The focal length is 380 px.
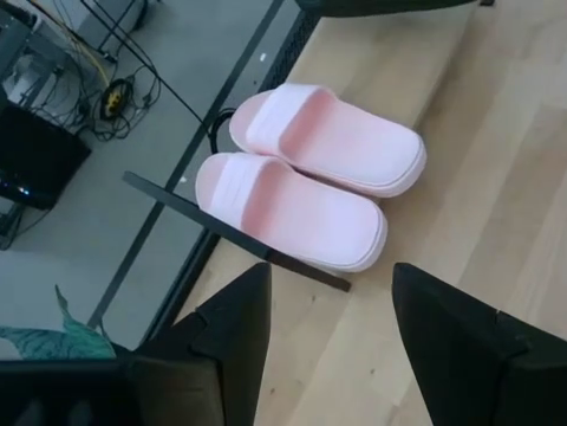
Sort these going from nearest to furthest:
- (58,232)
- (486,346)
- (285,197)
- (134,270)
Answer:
(486,346) → (285,197) → (134,270) → (58,232)

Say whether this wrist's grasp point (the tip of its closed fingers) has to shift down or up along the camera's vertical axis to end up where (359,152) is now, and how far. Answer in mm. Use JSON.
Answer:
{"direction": "up", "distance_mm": 84}

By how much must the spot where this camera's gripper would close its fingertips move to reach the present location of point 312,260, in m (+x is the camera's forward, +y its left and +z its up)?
(0.273, -0.014, -0.028)

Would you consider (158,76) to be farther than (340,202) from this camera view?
Yes

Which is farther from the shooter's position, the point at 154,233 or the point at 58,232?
the point at 58,232

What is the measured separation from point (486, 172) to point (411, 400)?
24.8 centimetres

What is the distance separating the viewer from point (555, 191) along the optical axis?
364mm

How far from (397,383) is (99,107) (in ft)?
8.22

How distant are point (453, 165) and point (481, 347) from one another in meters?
0.40

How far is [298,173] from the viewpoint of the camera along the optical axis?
0.43 meters

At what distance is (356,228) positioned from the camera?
14.50 inches

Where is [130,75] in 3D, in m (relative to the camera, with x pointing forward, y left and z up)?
(2.408, 0.944, 0.853)

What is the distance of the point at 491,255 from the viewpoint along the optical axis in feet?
1.22

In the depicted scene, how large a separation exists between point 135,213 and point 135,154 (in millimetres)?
362

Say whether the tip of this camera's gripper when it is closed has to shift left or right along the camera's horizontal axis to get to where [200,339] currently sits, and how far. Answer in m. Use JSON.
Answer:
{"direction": "left", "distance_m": 0.029}

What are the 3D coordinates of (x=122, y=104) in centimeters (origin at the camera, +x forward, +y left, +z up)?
(233.5, 96.4, 64.9)

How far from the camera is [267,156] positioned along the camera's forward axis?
0.42 metres

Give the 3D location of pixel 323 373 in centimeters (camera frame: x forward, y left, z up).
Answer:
(41.2, -4.3, -17.4)

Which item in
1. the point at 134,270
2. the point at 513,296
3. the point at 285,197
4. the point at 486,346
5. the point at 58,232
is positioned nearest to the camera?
the point at 486,346

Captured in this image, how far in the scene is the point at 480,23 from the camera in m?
0.47

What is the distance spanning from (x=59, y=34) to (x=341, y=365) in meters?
2.62

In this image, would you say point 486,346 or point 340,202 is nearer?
point 486,346

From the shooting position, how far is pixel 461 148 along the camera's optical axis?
0.42 metres

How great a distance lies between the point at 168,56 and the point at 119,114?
0.45m

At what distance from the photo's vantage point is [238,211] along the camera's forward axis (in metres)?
0.41

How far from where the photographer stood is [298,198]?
41.5cm

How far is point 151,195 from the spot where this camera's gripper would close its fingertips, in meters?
0.30
